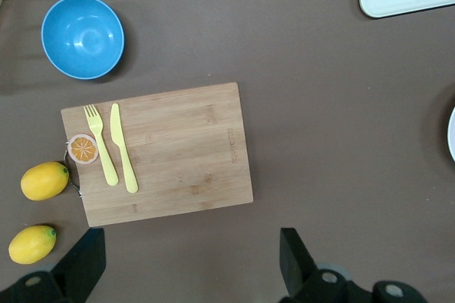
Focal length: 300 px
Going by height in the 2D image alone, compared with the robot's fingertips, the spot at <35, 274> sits lower.
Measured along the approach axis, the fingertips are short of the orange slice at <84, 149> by 38.7 centimeters.
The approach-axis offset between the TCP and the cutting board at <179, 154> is 39.7 centimeters.
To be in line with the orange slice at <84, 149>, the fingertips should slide 22.9 centimeters to the left.
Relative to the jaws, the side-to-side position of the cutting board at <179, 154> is 5.1 centimeters to the left.
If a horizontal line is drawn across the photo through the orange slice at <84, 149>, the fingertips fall below it.
